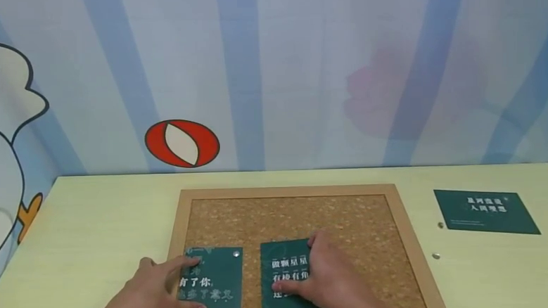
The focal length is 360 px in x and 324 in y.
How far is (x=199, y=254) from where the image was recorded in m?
0.593

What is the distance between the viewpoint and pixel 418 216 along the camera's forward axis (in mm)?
661

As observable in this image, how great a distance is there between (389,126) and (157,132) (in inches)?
16.69

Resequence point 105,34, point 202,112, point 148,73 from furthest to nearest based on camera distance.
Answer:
point 202,112 → point 148,73 → point 105,34

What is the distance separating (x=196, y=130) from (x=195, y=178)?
0.128 meters

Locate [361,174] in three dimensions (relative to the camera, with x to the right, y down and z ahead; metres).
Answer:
(0.167, 0.043, 0.731)

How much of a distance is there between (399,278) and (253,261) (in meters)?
0.217

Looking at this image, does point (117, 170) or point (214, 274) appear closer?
point (214, 274)

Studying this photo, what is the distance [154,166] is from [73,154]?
0.518ft

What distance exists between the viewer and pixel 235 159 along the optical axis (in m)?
0.719

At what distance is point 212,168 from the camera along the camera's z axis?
0.744m

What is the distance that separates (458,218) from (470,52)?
1.010ft

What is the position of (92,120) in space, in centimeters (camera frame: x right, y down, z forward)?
(-32.8, -6.6, 62.8)

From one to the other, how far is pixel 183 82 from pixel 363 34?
11.34 inches

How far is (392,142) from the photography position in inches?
27.76

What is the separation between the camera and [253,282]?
560 millimetres

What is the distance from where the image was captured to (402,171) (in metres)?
0.745

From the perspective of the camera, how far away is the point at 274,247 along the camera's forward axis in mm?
598

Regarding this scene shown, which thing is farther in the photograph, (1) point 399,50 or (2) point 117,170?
(2) point 117,170

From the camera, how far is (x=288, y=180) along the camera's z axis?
71.0 centimetres

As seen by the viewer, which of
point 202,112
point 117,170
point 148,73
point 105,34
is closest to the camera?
point 105,34

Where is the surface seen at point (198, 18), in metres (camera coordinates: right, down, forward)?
(-0.107, -0.212, 0.493)

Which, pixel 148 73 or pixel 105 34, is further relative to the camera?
pixel 148 73
